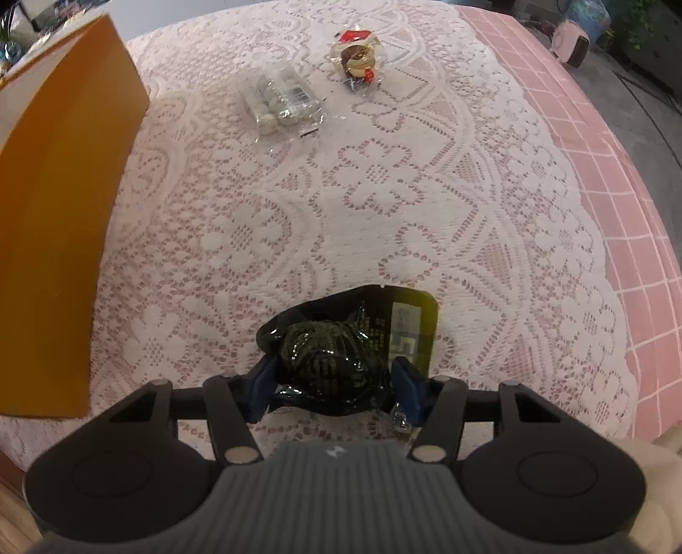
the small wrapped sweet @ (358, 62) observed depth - 0.21 meters
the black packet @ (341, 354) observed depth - 0.13 meters
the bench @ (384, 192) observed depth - 0.19 meters
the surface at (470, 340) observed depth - 0.17 meters
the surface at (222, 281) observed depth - 0.18 meters
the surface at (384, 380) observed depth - 0.13 meters
